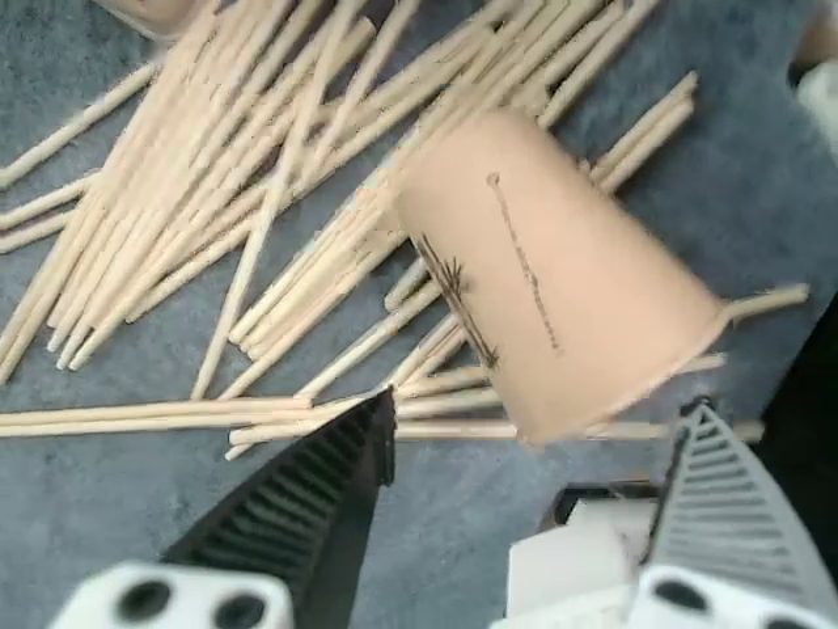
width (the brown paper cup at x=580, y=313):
5.7 centimeters
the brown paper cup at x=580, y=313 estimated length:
9.0 centimeters
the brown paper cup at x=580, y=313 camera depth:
16.1 centimeters
